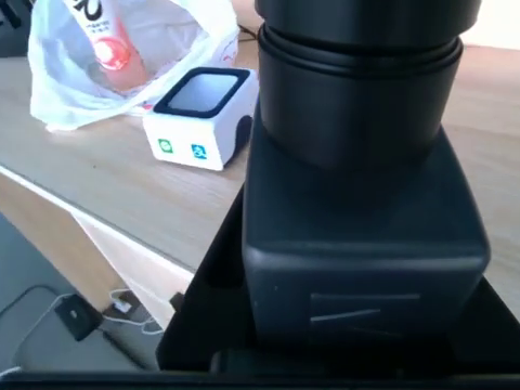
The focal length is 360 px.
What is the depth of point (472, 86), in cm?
43.9
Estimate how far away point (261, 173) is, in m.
0.065
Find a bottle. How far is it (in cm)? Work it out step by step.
Position in the image: (125, 70)
Edge pixels: (93, 48), (125, 31)
Apparent size = sqrt((125 - 93)**2 + (48 - 31)**2) = 36 px
Actual size ~ 5.6 cm
Distance = focal length * actual size / apparent size = 360 * 5.6 / 36 = 56.0 cm
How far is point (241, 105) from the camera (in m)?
0.396
